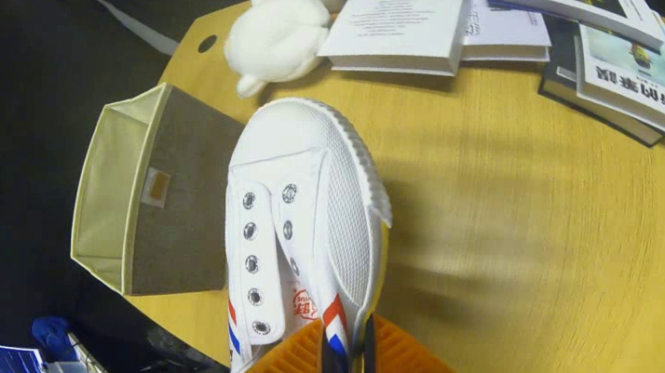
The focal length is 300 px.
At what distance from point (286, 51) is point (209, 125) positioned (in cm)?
14.8

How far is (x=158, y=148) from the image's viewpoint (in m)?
0.30

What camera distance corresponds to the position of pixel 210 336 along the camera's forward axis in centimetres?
39.4

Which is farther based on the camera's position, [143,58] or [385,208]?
[143,58]

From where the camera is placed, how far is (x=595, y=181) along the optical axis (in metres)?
0.25

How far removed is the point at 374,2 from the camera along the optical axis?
0.33 m

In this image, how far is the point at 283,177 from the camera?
0.15 m

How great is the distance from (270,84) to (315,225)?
15.96 inches

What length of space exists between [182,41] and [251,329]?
87.5 cm

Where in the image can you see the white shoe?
(302, 225)

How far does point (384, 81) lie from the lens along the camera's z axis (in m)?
0.38

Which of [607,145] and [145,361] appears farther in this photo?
[145,361]

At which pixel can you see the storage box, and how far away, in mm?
(154, 202), 298 mm

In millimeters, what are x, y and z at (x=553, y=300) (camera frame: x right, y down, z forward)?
(228, 134, 234)

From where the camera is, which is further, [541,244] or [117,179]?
[117,179]

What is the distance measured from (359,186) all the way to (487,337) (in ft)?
0.86

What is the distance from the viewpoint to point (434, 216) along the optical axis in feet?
1.03

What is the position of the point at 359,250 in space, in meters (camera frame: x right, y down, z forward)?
(0.011, 0.031, 0.124)

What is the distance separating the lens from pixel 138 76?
889 millimetres
